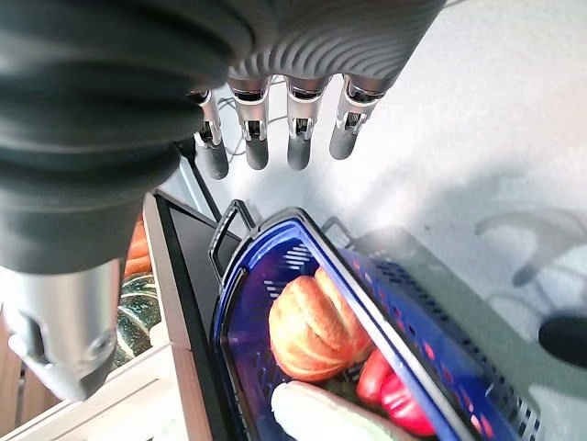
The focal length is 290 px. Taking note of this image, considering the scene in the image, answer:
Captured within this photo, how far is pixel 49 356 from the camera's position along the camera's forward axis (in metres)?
0.07

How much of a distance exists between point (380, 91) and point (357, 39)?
5.1cm

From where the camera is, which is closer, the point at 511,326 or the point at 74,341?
the point at 74,341

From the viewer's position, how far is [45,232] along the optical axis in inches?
2.10

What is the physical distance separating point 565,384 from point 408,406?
1.057ft

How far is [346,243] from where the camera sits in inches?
32.01

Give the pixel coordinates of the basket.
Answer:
[302,266]

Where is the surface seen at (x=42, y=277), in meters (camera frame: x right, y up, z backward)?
(-0.045, -0.008, -0.057)

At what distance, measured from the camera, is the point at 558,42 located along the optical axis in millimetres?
524

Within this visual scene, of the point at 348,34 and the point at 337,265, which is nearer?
the point at 348,34

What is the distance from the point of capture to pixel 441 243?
2.073 feet

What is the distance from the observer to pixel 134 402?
1.875 ft

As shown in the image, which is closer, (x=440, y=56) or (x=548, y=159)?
(x=548, y=159)

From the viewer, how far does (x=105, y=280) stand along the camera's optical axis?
66 millimetres

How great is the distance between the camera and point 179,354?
45.9 centimetres

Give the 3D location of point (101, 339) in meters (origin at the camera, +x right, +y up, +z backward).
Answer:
(-0.044, -0.026, -0.074)

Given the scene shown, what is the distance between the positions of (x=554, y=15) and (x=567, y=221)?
1.287 feet

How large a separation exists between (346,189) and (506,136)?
370 mm
